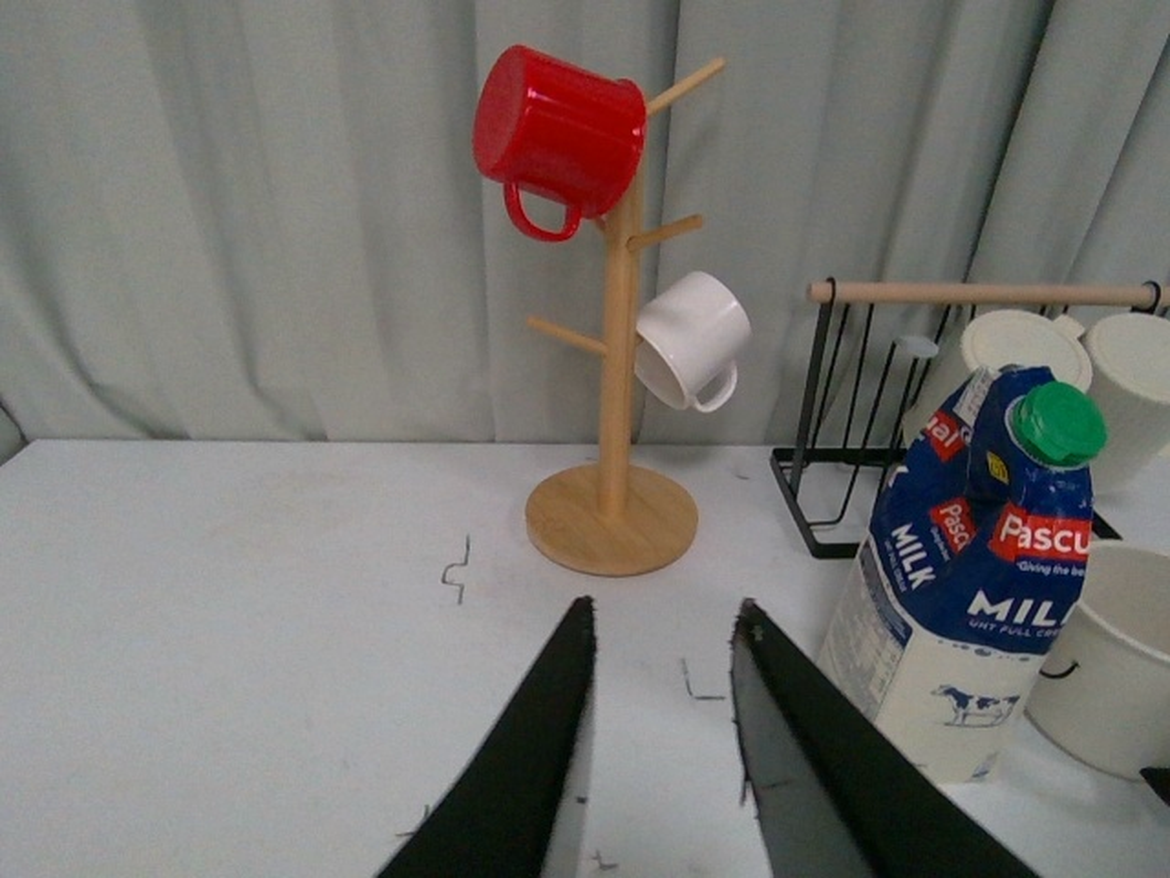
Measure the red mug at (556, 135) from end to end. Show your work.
Real span ≈ 8.3 cm
Edges: (525, 232), (579, 68)
Apparent span = √((579 − 525)² + (232 − 68)²) = 173 px
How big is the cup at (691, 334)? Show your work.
Real span ≈ 9.0 cm
Edges: (671, 405), (708, 275)
Apparent span = √((708 − 671)² + (405 − 275)²) = 135 px
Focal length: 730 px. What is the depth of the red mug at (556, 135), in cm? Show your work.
Depth = focal length × real span ÷ apparent span = 730 × 8.3 ÷ 173 = 35.0 cm
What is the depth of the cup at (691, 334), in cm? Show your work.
Depth = focal length × real span ÷ apparent span = 730 × 9.0 ÷ 135 = 48.7 cm
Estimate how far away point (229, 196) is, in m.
0.497
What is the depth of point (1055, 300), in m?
0.487
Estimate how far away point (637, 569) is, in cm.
48.7
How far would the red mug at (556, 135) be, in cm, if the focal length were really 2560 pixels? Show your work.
Depth = focal length × real span ÷ apparent span = 2560 × 8.3 ÷ 173 = 122.8 cm
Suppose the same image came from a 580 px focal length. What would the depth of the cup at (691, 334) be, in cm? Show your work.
Depth = focal length × real span ÷ apparent span = 580 × 9.0 ÷ 135 = 38.7 cm
